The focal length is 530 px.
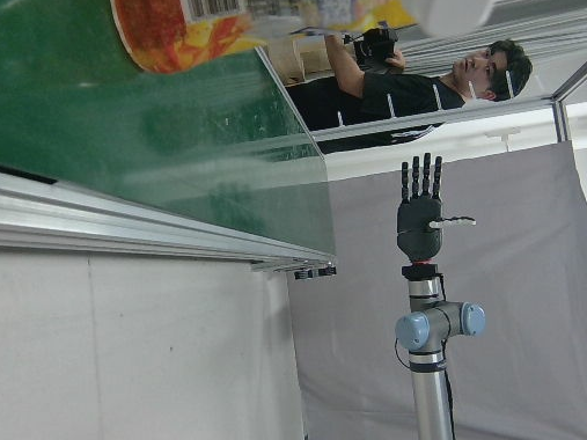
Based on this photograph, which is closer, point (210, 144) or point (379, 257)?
point (210, 144)

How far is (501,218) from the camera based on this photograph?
1.65 metres

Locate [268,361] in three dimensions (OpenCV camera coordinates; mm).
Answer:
(-65, 364, 1374)

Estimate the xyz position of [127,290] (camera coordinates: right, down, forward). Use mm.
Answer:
(-215, 91, 693)

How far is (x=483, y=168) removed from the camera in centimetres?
167.2

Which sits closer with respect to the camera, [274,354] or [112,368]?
[112,368]

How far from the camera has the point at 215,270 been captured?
3.453 feet

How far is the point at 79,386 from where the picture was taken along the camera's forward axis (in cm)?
56.6

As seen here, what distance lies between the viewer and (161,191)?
13.00 inches

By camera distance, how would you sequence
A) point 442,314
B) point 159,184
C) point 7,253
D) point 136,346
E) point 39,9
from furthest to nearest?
point 442,314
point 136,346
point 7,253
point 159,184
point 39,9

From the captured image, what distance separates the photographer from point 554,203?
162.7 centimetres

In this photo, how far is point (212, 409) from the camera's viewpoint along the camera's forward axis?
94.5cm

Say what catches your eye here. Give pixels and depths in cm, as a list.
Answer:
- person (416, 94): 188.4 cm

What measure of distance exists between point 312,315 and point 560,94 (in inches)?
40.27

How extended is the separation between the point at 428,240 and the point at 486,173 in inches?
19.19

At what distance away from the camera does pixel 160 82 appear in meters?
0.35

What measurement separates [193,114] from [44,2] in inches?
7.37

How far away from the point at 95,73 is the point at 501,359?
1.63 m
